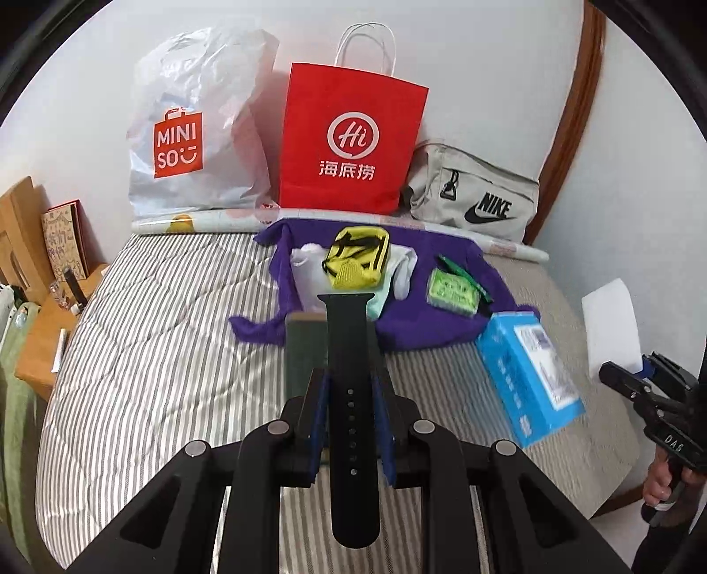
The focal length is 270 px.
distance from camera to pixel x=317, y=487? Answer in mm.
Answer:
Around 185 mm
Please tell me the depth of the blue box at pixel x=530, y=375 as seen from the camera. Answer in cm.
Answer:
Around 23.3 cm
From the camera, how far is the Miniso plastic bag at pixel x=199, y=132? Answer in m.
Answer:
Around 0.275 m
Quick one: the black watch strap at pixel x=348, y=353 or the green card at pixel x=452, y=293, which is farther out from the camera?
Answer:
The green card
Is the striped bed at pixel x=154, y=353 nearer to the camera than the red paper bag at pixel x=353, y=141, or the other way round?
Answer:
The striped bed
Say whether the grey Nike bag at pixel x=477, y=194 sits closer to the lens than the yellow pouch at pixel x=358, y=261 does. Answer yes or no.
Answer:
No
